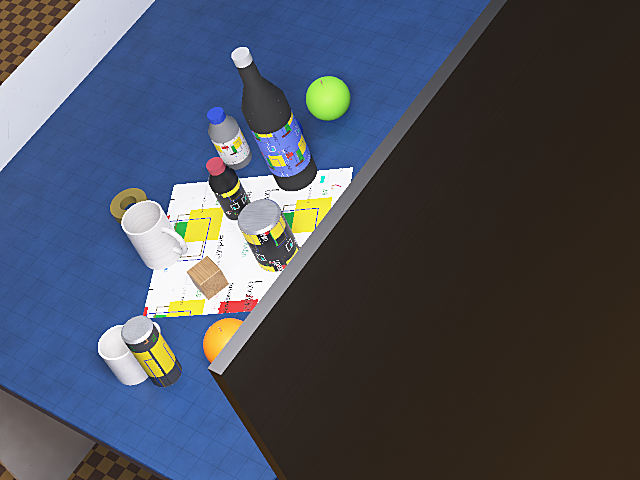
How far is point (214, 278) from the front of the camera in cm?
233.3

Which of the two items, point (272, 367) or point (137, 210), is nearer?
point (272, 367)

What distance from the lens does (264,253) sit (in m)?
2.307

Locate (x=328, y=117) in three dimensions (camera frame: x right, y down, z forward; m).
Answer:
(0.015, -0.216, 2.496)

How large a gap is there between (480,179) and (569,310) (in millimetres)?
446

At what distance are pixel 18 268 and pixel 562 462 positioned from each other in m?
1.011

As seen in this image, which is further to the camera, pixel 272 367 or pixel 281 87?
pixel 281 87

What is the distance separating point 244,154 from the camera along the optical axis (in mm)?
2507

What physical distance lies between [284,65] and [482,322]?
85.4cm

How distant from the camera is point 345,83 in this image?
2.579m

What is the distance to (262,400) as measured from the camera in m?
1.611

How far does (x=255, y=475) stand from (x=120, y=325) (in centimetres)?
34.8

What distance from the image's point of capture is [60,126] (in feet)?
8.973

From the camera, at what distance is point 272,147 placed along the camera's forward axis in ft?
7.755

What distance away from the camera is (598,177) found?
7.032 ft

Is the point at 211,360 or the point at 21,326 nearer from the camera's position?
the point at 211,360

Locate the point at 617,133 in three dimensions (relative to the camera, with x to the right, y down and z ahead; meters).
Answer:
(0.451, -0.161, 2.148)
